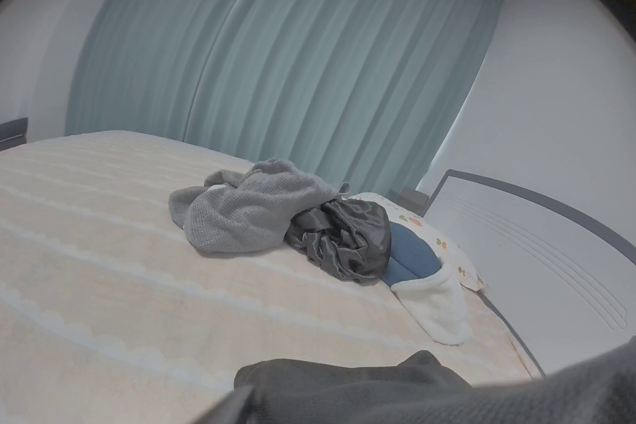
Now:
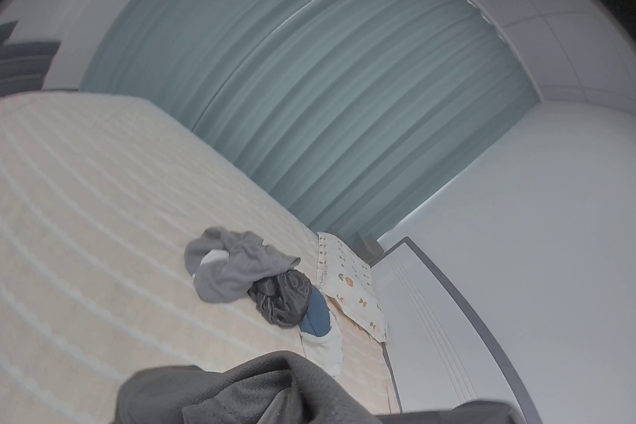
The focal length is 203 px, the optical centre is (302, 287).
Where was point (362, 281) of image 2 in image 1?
[426, 222]
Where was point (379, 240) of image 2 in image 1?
[418, 188]
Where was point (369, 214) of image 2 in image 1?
[396, 165]
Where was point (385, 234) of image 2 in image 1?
[422, 180]
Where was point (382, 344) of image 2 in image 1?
[479, 292]
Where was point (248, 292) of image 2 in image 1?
[287, 237]
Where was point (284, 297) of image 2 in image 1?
[350, 227]
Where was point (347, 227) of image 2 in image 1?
[378, 187]
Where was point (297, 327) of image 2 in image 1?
[381, 280]
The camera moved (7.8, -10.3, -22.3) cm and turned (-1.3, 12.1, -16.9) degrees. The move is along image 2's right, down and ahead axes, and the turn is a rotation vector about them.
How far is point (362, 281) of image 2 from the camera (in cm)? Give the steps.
Match in image 1: (426, 222)
Lens distortion: too large to triangulate
Depth by eye ≈ 107.7 cm
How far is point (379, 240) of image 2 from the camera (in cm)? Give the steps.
Match in image 1: (418, 188)
Lens distortion: too large to triangulate
Depth by eye ≈ 163.7 cm
